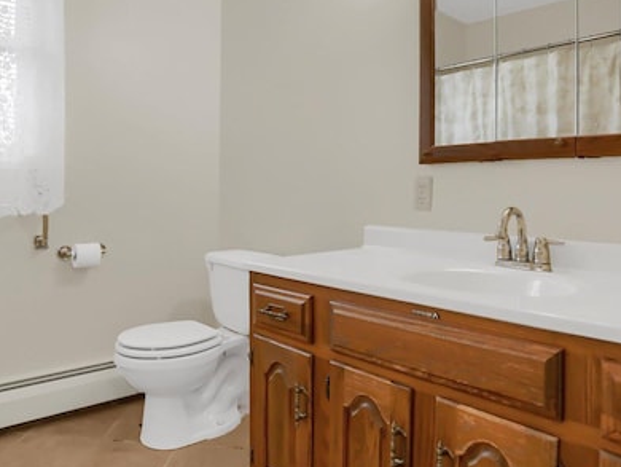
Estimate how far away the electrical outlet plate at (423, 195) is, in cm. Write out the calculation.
Opposite edges: (424, 175), (422, 211)
True span ~ 12.7 cm
Apparent span = sqrt((424 - 422)**2 + (211 - 175)**2) = 36 px
Focal length ~ 510 px
Depth = focal length * true span / apparent span = 510 * 12.7 / 36 = 179.9 cm
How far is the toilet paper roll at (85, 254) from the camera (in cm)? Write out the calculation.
Opposite edges: (71, 255), (103, 255)
True span ~ 14.0 cm
Apparent span = 103 - 71 = 32 px
Depth = focal length * true span / apparent span = 510 * 14.0 / 32 = 223.1 cm
